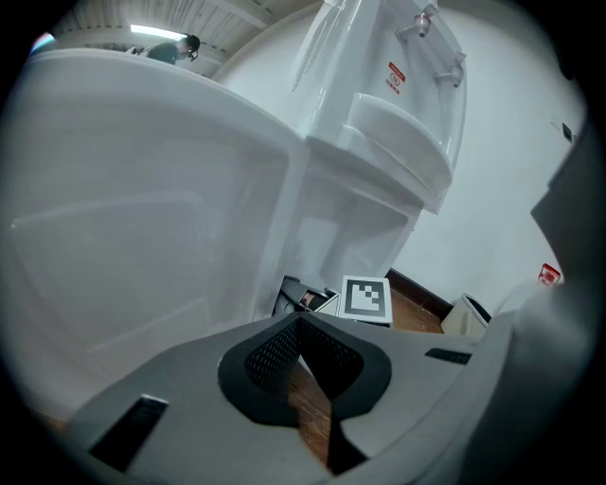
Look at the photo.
How far from the camera would you say pixel x=256, y=260 is?
=> Roughly 144 mm
Estimate the camera's range to pixel x=185, y=281.
=> Roughly 110 mm
Report the depth value at pixel x=262, y=219.
=> Roughly 126 mm
Depth to pixel x=329, y=302, please.
=> Roughly 182 mm
Depth difference? pixel x=295, y=255 vs. pixel x=391, y=332.
=> Roughly 337 mm
Depth estimate for pixel x=408, y=325, please.
=> Roughly 496 mm
Work out how far pixel x=408, y=325 is from pixel x=329, y=302.
=> Roughly 620 mm
